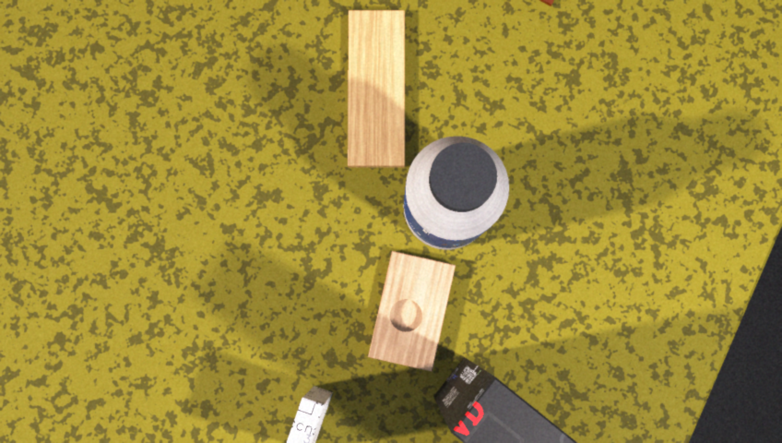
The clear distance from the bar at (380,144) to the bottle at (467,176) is 0.008 m.
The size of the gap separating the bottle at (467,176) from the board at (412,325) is 0.008 m.
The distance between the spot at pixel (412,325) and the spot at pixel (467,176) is 0.139 m.
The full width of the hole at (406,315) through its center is 0.018 m.
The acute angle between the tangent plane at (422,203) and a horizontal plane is 64°.
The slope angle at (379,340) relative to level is 0°.
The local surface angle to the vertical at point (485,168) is 90°.
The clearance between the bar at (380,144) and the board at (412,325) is 0.049 m.
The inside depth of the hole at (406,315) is 0.005 m.
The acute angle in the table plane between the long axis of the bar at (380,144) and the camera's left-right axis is 90°.
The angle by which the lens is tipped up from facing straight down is 5°.
